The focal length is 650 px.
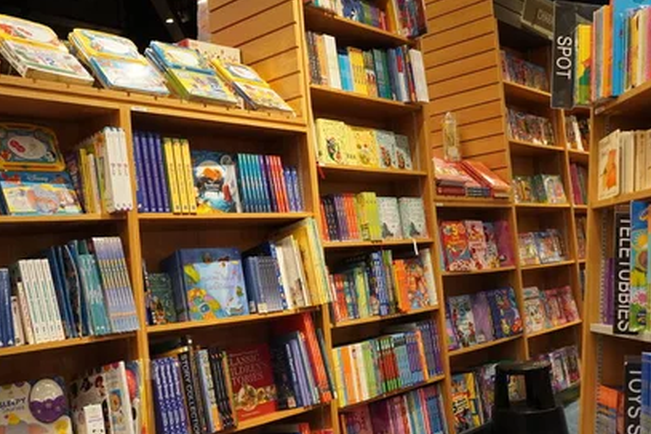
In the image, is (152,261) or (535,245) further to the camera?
(535,245)

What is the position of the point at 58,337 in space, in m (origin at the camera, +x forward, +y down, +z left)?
(2.11, 0.38, 0.84)

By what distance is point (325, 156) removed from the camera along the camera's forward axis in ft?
10.3

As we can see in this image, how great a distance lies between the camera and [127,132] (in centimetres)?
235

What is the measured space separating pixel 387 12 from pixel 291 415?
7.18 ft

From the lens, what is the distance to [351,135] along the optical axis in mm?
3335

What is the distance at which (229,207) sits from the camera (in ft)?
8.92

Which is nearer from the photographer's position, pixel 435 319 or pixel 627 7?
pixel 627 7

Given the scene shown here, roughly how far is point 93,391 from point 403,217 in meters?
1.87

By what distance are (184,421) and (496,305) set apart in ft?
7.84

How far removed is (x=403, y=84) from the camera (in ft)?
11.6

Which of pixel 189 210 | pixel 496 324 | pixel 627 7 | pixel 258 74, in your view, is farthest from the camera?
pixel 496 324

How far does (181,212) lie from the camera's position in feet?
8.23

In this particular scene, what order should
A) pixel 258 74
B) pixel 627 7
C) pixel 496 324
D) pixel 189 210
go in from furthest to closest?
1. pixel 496 324
2. pixel 258 74
3. pixel 189 210
4. pixel 627 7

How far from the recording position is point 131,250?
230 centimetres

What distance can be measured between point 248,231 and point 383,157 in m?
0.90

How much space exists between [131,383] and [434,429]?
1.87m

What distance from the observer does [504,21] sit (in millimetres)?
4465

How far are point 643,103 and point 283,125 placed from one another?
1.48 metres

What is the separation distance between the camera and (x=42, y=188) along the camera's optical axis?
7.41 ft

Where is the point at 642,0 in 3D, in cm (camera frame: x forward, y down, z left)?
(198, -66, -97)

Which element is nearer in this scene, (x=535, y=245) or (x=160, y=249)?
(x=160, y=249)

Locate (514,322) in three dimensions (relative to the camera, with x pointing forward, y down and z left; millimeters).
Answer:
(4174, 689, -1233)
